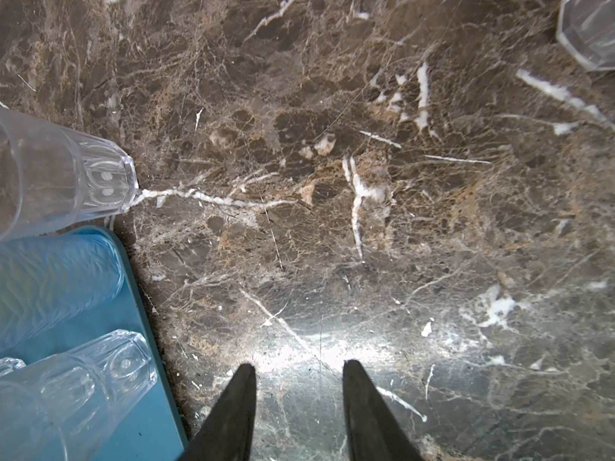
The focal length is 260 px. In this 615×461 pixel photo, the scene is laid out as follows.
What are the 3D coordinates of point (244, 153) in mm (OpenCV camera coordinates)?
(-52, -58, 208)

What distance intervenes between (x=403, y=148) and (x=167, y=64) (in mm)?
203

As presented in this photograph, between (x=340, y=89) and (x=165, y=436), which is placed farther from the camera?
(x=165, y=436)

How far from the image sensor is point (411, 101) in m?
0.176

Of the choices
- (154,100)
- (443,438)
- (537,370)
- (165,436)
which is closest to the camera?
(537,370)

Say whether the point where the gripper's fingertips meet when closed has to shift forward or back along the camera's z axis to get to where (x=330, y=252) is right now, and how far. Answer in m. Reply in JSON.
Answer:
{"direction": "forward", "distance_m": 0.107}

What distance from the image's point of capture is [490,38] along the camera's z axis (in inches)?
6.39

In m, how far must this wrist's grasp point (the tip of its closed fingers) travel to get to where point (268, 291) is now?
0.127

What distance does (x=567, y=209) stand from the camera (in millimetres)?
164

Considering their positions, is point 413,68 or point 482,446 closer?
point 413,68

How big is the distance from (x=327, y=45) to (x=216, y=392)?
291 mm

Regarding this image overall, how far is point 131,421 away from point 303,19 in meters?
0.387

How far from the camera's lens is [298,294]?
21.2 centimetres

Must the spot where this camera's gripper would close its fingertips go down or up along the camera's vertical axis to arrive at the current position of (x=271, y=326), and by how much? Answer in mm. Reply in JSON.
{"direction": "down", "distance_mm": 27}

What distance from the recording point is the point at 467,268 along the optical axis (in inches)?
7.13

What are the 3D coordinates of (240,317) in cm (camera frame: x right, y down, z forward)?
(-6.0, 7.2, 22.7)

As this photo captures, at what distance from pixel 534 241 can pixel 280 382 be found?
0.702ft

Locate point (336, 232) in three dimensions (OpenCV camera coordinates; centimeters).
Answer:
(2.2, 0.2, 19.9)

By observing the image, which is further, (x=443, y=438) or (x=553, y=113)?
(x=443, y=438)

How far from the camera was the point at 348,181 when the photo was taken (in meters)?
0.192

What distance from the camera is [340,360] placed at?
0.211 metres

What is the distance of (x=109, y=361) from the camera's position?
0.696 ft

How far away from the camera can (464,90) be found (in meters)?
0.169

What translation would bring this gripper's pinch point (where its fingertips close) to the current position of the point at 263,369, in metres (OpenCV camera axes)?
(-0.035, 0.065, 0.134)

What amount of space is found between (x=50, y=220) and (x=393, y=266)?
9.65 inches

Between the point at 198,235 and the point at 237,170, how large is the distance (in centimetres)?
6.6

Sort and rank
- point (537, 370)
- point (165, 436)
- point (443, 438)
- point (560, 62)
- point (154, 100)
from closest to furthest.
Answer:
point (560, 62)
point (537, 370)
point (443, 438)
point (154, 100)
point (165, 436)
